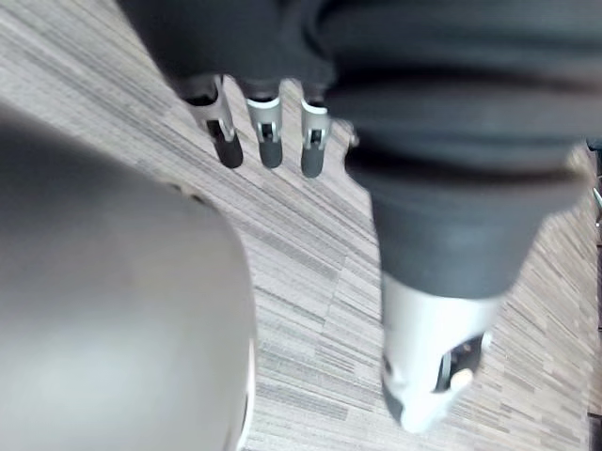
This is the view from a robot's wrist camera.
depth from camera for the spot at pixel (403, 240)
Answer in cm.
It's about 8.1 cm away.
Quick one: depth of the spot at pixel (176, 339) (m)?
Roughly 0.117 m.
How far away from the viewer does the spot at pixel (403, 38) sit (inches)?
The spot at pixel (403, 38) sits about 2.1 in away.
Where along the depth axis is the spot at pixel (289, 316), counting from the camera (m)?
Approximately 0.641 m.
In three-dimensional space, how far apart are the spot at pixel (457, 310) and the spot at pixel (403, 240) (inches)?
I get 2.1 in.
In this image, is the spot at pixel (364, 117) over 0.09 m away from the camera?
No
